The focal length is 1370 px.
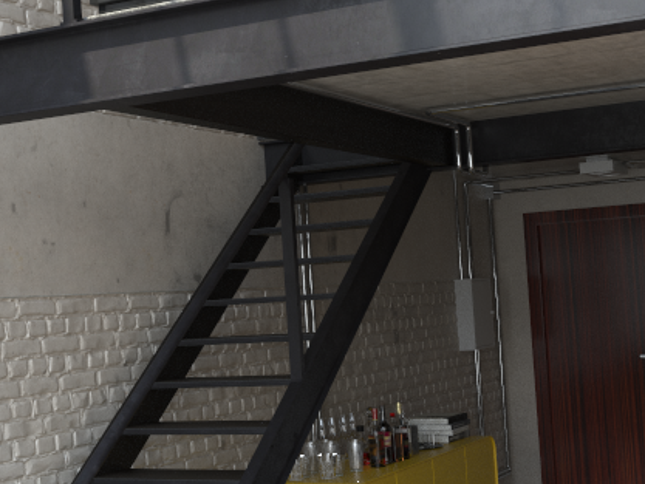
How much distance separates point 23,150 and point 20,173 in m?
0.10

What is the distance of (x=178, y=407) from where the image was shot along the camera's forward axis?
20.6ft

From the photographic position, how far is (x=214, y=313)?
244 inches

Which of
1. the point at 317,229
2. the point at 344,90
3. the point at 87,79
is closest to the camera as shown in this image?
the point at 87,79

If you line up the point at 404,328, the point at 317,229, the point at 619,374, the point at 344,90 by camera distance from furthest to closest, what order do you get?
the point at 619,374 → the point at 404,328 → the point at 317,229 → the point at 344,90

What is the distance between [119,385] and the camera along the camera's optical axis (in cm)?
585

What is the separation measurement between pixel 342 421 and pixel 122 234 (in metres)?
2.06

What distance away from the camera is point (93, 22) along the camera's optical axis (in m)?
3.90

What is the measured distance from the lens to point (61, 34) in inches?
158

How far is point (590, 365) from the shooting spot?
10.8 meters

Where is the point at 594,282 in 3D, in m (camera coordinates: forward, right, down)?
(10.80, 2.06, 0.31)

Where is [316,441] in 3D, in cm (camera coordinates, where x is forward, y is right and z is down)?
(760, -4, 110)

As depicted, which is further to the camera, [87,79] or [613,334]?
[613,334]

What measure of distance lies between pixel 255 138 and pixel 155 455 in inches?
76.9

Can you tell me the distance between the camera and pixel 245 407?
6896 millimetres

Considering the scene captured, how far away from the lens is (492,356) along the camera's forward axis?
1076 cm

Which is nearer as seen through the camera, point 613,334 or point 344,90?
point 344,90

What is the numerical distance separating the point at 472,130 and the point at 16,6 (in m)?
2.50

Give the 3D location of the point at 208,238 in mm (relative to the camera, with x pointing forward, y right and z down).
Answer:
(6665, -559, -15)

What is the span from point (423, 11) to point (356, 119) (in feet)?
7.20

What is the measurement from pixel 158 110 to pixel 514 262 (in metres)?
7.07

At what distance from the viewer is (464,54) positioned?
358 cm

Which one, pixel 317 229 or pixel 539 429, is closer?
pixel 317 229
